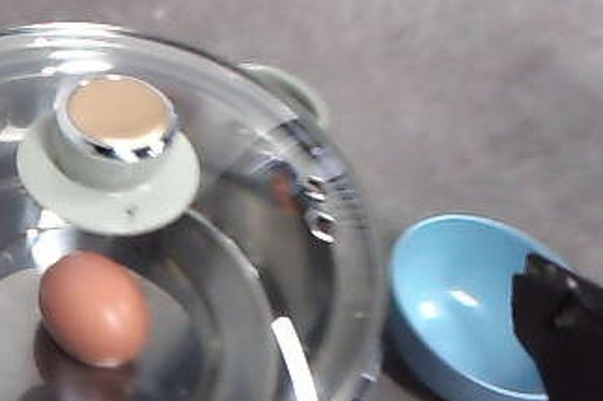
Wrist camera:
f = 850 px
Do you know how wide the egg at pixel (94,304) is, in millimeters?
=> ~59 millimeters.
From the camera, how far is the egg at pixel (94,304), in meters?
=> ~0.387 meters.
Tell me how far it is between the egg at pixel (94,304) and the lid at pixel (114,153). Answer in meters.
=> ~0.104 meters.
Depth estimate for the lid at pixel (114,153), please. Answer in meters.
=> ~0.316 meters.
